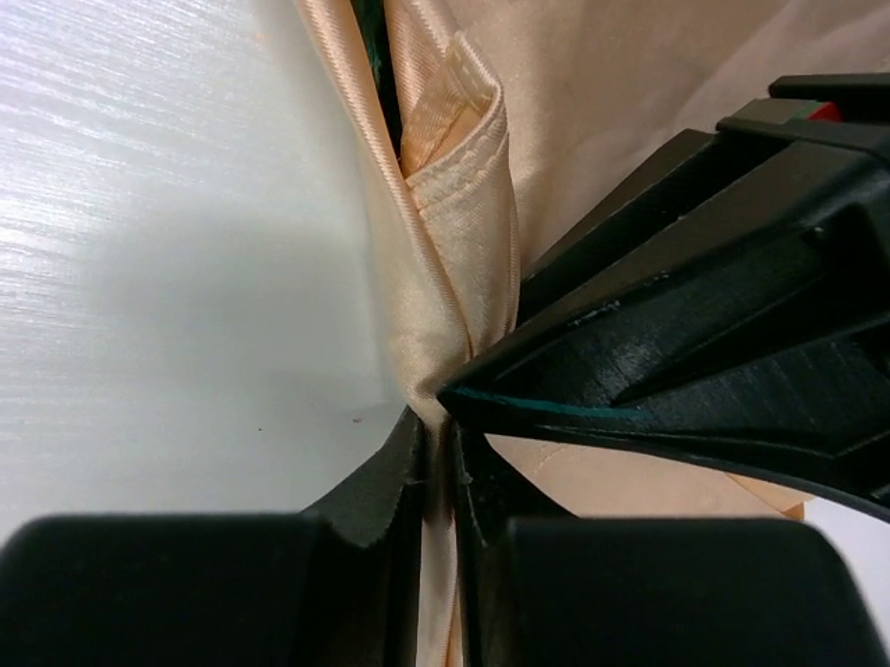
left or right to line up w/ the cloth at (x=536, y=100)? Right
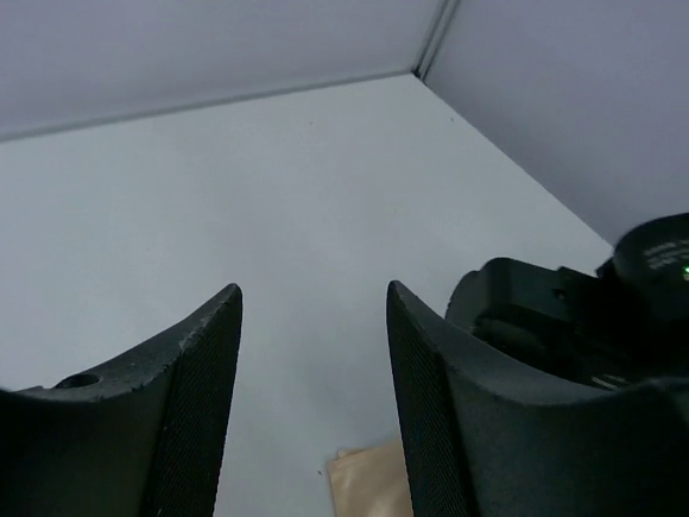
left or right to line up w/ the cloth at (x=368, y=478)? Right
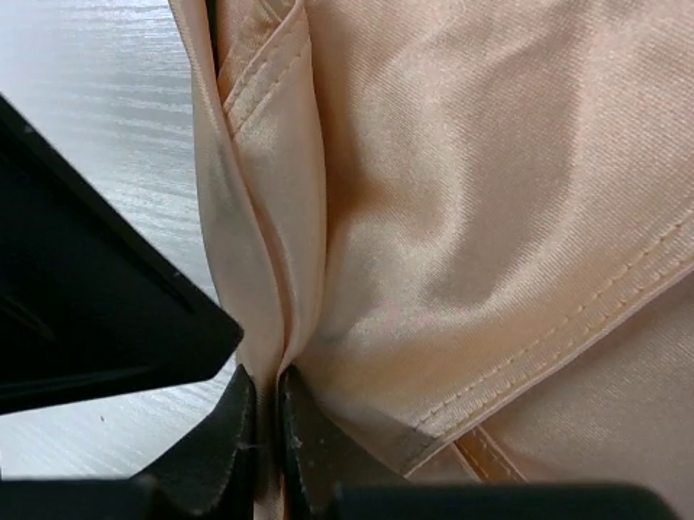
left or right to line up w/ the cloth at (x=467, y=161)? Right
